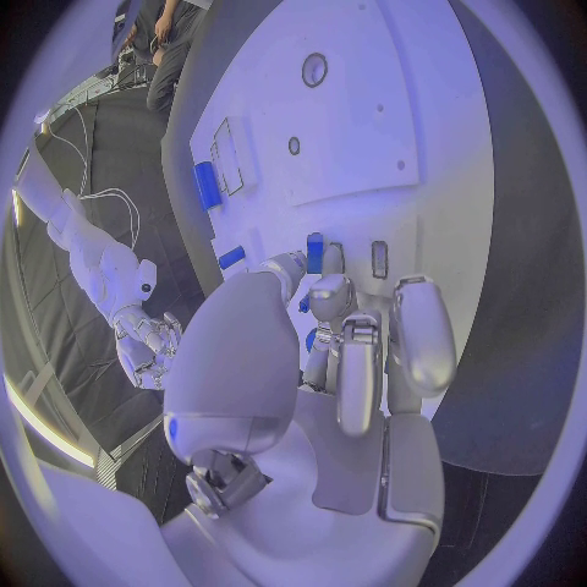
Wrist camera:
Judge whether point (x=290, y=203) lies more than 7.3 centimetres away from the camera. Yes
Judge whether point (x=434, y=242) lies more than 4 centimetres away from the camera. Yes
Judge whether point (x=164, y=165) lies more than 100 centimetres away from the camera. No
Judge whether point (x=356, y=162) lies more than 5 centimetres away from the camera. Yes
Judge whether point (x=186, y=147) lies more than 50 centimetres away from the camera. No
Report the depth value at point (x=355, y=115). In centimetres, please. 7.9
